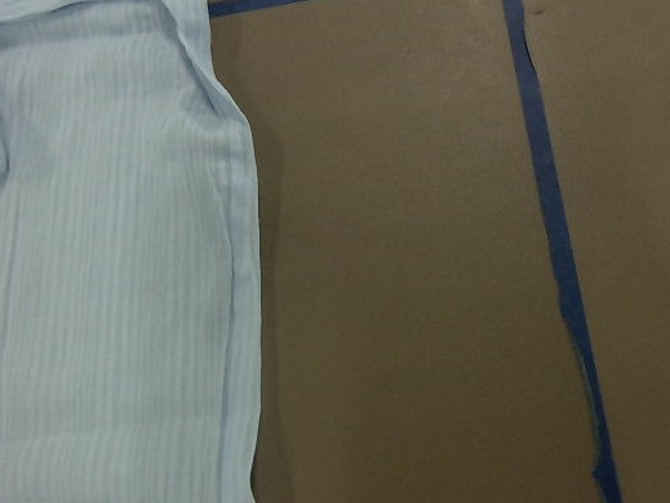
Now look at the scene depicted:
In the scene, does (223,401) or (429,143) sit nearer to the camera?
(223,401)

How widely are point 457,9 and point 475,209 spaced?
0.363 feet

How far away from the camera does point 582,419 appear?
9.49 inches

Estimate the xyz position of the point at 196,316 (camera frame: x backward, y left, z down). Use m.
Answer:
(-0.280, 0.065, 0.031)

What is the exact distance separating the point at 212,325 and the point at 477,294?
12.1 cm

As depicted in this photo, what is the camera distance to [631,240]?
10.19 inches

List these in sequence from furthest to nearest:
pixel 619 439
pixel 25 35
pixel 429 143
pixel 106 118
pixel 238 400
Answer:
pixel 25 35, pixel 106 118, pixel 429 143, pixel 238 400, pixel 619 439

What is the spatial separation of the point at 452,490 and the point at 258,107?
205mm

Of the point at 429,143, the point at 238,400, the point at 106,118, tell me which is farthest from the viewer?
the point at 106,118

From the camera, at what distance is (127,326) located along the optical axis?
0.931ft

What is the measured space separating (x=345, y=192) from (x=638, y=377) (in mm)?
150

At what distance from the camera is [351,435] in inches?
9.99

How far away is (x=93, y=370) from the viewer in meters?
0.280

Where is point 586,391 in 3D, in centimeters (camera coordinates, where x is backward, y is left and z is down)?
(-24.4, -10.3, 5.8)

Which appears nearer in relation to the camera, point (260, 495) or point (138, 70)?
point (260, 495)

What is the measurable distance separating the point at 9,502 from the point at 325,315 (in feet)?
0.541

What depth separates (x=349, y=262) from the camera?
27.7cm

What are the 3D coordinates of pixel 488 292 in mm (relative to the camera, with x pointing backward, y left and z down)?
(-262, -68, 18)

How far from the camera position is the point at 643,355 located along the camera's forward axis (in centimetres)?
24.4

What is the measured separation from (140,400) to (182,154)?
0.121 metres

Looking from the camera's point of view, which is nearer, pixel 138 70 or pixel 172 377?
pixel 172 377

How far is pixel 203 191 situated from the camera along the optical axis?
294mm

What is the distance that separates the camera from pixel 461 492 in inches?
9.46
